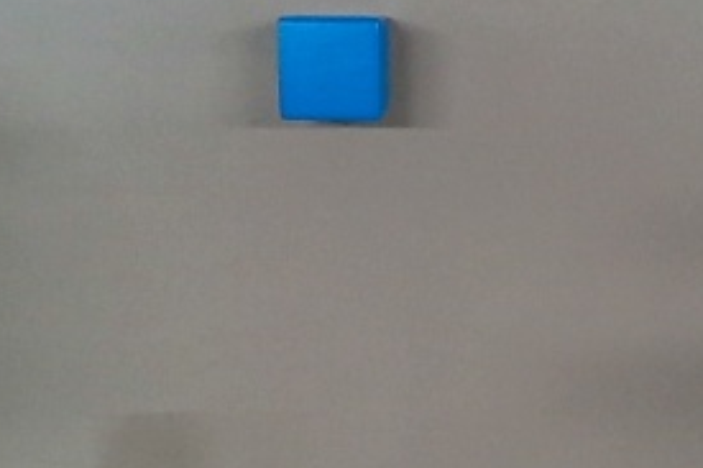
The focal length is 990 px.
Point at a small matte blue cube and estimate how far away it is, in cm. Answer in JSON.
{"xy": [333, 54], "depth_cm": 48.0}
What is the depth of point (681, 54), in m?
0.523
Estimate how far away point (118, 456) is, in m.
0.591
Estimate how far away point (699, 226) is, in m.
0.547
